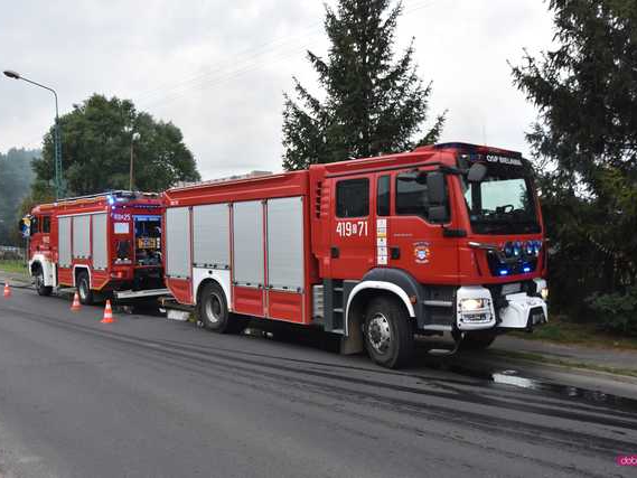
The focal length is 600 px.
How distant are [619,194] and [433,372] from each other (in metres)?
4.04

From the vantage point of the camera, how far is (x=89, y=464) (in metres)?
4.70

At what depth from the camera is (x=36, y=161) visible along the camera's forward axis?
48945mm

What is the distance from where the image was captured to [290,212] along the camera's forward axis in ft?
31.8

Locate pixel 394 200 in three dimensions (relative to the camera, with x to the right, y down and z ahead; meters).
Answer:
(1.02, -0.51, 8.04)

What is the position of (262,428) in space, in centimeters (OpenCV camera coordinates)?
(-52, 176, 556)

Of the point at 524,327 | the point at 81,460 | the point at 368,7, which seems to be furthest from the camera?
the point at 368,7

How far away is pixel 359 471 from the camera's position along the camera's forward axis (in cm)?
450

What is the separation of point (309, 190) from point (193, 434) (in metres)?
4.86

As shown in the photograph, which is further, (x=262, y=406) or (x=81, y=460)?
(x=262, y=406)

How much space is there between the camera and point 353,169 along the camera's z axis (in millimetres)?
8673

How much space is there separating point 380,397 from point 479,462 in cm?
202

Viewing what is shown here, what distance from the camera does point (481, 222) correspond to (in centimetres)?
749

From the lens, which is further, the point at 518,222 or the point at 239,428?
the point at 518,222

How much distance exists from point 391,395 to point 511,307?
203 cm

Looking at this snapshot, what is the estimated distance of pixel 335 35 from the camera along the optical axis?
15102mm

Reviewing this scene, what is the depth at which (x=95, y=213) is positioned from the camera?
16.2 metres

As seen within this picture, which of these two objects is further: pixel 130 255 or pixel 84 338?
pixel 130 255

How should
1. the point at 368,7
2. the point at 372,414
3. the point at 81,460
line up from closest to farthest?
the point at 81,460
the point at 372,414
the point at 368,7

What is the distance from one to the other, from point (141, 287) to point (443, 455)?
12782 mm

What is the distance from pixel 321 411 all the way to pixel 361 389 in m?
1.01

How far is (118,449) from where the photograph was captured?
5013mm

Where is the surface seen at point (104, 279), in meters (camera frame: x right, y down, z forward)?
(-5.69, 1.07, 15.79)
